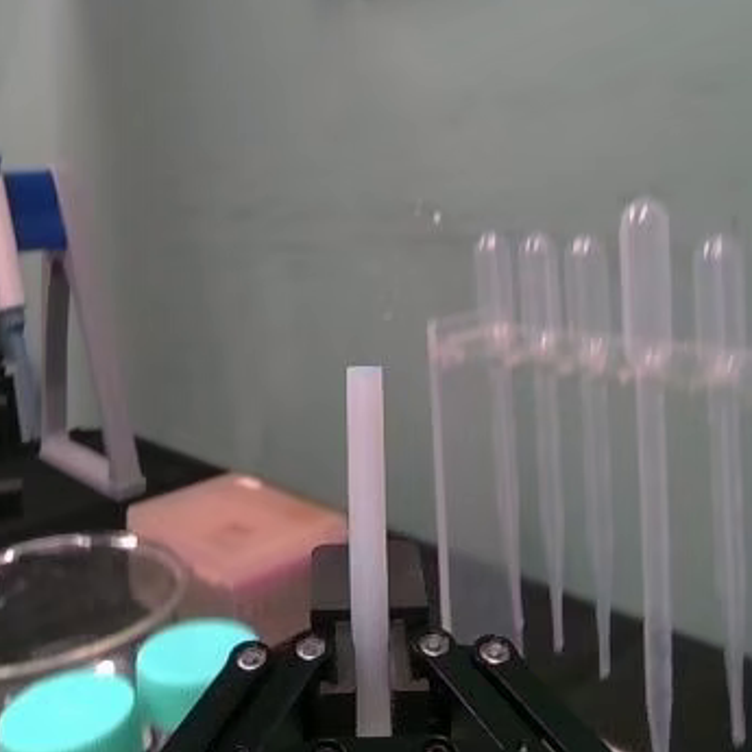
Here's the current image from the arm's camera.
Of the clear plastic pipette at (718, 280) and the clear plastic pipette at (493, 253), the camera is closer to the clear plastic pipette at (718, 280).
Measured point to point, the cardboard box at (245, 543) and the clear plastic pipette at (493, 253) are nine inches apart.
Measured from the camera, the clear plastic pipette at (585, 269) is eleven inches away.
